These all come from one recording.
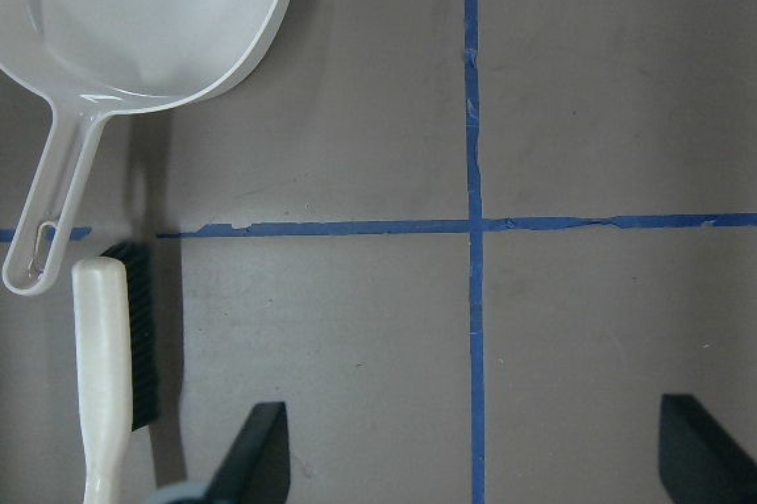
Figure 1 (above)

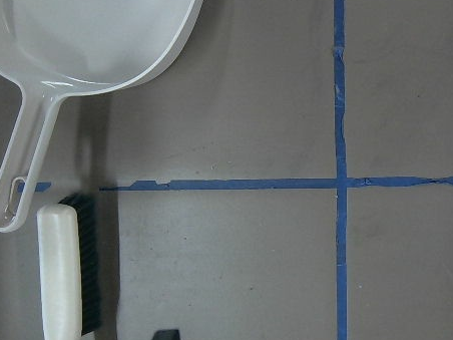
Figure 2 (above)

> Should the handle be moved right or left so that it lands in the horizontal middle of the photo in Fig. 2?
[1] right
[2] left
1
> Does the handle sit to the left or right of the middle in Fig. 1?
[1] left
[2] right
1
